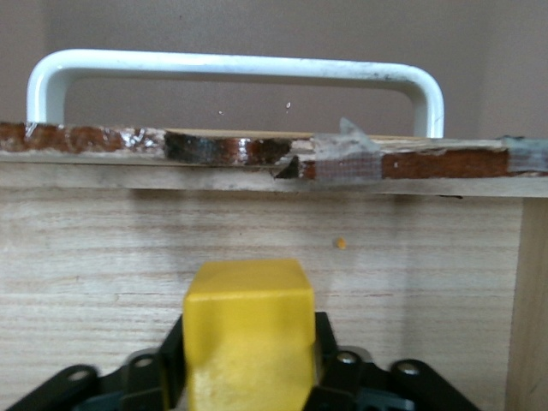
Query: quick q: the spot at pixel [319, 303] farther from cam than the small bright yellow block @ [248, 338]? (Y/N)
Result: Y
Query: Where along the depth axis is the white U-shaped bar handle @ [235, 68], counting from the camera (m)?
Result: About 0.126 metres.
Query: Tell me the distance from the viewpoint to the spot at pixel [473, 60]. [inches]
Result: Looks like 10.6 inches.
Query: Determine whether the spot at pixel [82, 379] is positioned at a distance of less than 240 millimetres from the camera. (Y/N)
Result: Y
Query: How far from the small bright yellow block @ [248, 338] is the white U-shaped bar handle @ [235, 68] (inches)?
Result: Around 4.1 inches, point to point.
